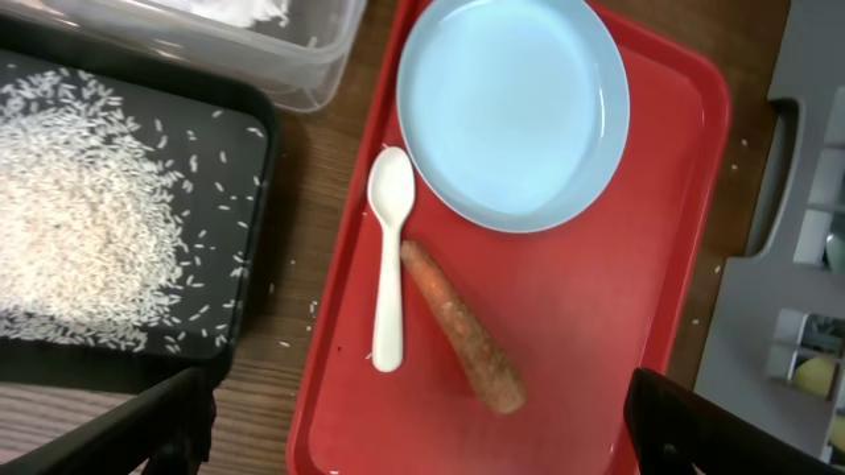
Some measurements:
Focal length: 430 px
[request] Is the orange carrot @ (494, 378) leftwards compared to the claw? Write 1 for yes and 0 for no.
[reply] 0
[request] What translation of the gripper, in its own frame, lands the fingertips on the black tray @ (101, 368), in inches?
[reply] 7.6 inches to the left, 4.3 inches down, 4.8 inches forward
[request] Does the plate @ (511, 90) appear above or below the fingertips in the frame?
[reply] above
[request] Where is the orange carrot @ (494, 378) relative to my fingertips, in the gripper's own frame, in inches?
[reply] 2.0 inches to the right, 5.9 inches down, 6.2 inches forward
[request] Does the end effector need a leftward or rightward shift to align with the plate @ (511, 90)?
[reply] right
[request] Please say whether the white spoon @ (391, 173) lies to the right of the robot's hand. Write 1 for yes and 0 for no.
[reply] 0
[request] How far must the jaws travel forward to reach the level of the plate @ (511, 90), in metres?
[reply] 0.271 metres
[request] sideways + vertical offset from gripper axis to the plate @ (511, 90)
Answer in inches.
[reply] 2.6 inches to the right, 1.2 inches up
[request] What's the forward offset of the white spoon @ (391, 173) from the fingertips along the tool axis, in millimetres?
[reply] 216 millimetres
